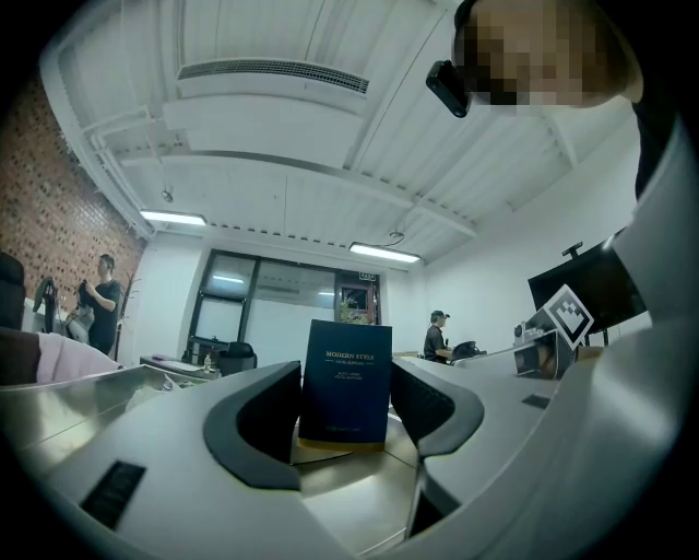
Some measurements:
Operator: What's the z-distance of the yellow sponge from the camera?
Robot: Not visible.
Operator: Let me know the depth of the dark blue book.
Robot: 0.10 meters.
Operator: Distance of pixel x=257, y=226 from the lens?
Robot: 2.75 meters.
